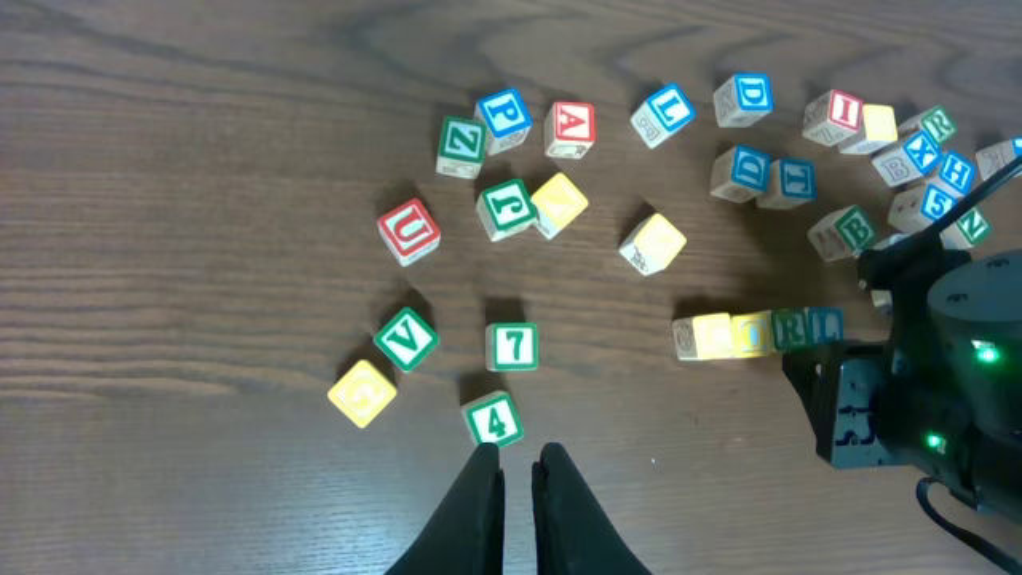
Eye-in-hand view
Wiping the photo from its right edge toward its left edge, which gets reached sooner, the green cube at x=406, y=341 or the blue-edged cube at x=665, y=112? the blue-edged cube
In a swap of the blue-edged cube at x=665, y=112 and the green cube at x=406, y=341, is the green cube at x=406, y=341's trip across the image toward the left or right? right
